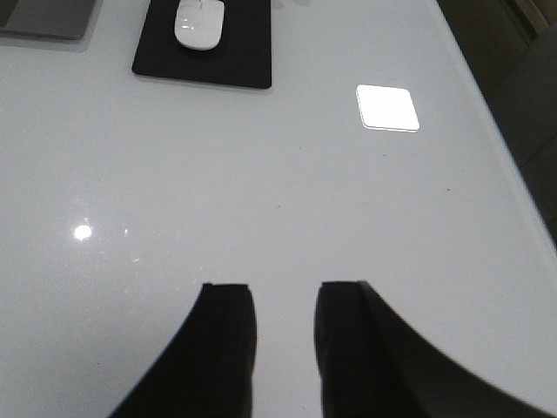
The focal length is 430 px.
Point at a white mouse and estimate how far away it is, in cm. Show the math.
Pixel: (197, 25)
Opposite edges: (175, 22), (221, 26)
Size in the image = √((221 - 175)² + (26 - 22)²) = 46 px
True size ≈ 5.6 cm
Distance from the camera = focal length · true size / size in the image = 430 · 5.6 / 46 = 52.3 cm
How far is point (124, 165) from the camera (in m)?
0.422
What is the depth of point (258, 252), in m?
0.390
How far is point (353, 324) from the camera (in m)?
0.094
